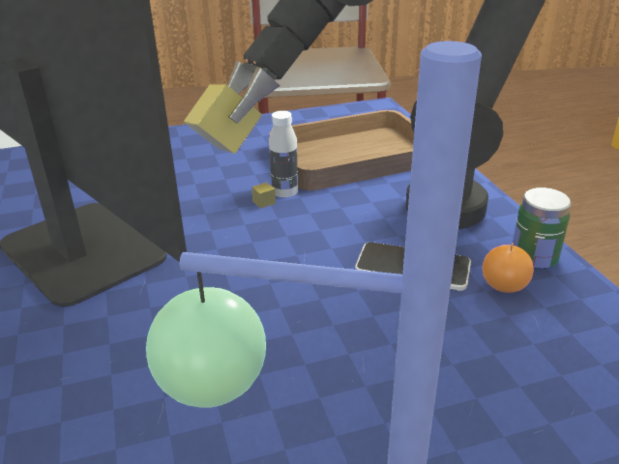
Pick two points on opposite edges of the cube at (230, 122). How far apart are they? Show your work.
Physical size ≈ 7.9 cm
Opposite edges: (198, 100), (248, 135)
Size in the image = √((248 - 198)² + (135 - 100)²) = 61 px
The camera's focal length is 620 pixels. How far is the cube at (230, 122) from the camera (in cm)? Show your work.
Depth = focal length × physical size / size in the image = 620 × 7.9 / 61 = 80.3 cm
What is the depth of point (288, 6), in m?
0.765
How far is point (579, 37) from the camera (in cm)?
339.3
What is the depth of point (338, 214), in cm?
98.5
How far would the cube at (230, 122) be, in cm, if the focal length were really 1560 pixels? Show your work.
Depth = focal length × physical size / size in the image = 1560 × 7.9 / 61 = 202.0 cm
